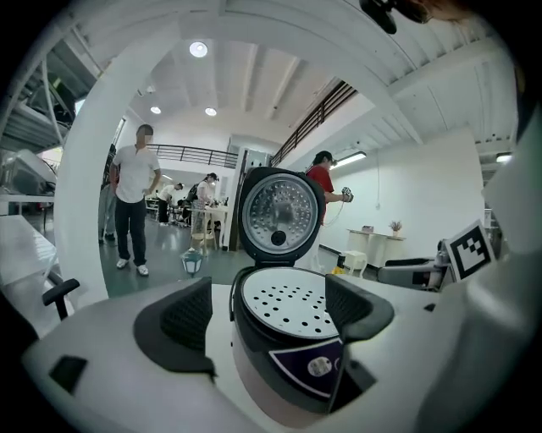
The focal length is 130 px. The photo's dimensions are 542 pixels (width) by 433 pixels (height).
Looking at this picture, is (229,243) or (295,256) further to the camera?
(229,243)

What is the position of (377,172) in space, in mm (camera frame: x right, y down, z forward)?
(2269, -915, 2197)

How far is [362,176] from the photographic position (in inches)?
100.44

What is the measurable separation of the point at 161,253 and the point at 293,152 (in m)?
3.841

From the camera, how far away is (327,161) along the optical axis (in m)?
1.380

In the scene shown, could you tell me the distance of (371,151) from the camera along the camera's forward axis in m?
2.308

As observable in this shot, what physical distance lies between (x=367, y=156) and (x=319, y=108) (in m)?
1.661

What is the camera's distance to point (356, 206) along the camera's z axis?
265.9 centimetres

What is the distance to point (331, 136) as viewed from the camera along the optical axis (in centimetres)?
196.9

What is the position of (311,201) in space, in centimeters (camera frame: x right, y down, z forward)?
(12.4, -4.3, 38.5)

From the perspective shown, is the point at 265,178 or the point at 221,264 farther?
the point at 221,264

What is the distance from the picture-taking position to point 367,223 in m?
2.360

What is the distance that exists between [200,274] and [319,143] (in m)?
3.009

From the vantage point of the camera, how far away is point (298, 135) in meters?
3.480

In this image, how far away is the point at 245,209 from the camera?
32.0 cm

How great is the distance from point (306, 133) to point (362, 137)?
1493 millimetres

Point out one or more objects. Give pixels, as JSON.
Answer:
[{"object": "steamer tray", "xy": [288, 304]}]

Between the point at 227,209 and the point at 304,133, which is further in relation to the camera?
the point at 304,133
